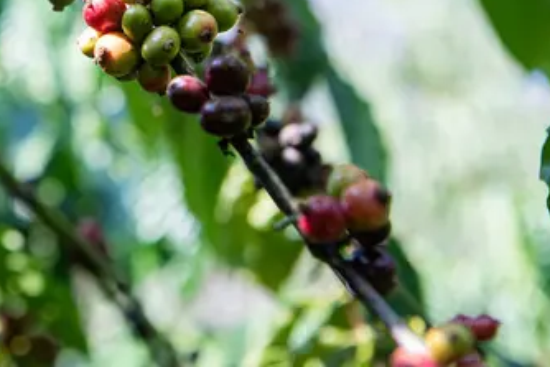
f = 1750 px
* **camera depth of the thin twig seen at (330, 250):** 45.2 cm
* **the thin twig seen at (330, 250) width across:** 0.5 cm
